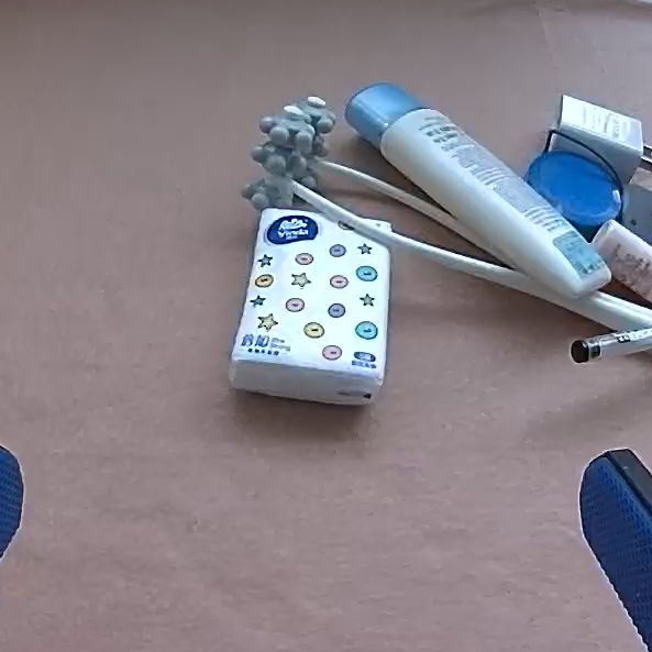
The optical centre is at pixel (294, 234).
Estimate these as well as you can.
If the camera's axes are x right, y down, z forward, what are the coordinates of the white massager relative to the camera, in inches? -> (0.0, -1.6, 11.1)
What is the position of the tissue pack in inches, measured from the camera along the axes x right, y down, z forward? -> (0.1, 0.9, 9.7)
